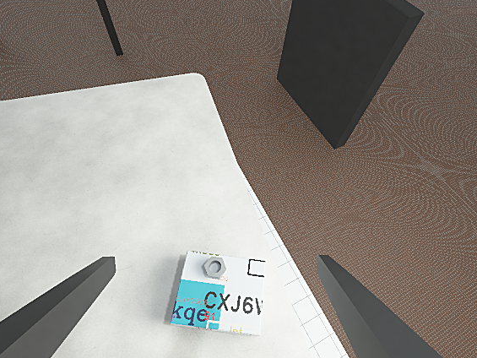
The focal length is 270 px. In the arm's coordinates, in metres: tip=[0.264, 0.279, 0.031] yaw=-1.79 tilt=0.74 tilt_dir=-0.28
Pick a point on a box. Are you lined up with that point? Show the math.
Box: pixel (221, 295)
Spot straight below the gripper: (219, 304)
Offset right in the picture ~ 0.002 m
Offset up in the picture ~ 0.007 m
Picture right, in the arm's axes = (cos(yaw), sin(yaw)) = (cos(-1.79), sin(-1.79)) = (-0.217, -0.976)
Picture up, in the arm's axes = (-sin(yaw), cos(yaw)) = (0.976, -0.217)
Move = offset right * picture right + offset up * picture up = 0.002 * (-0.217, -0.976) + 0.007 * (0.976, -0.217) = (0.006, -0.003) m
Target = tip + move = (0.264, 0.279) + (0.006, -0.003) = (0.270, 0.276) m
Length of the move = sqrt(0.006**2 + (-0.003)**2) = 0.007 m
Lined up (within 0.02 m)? 0.007 < 0.02, so yes
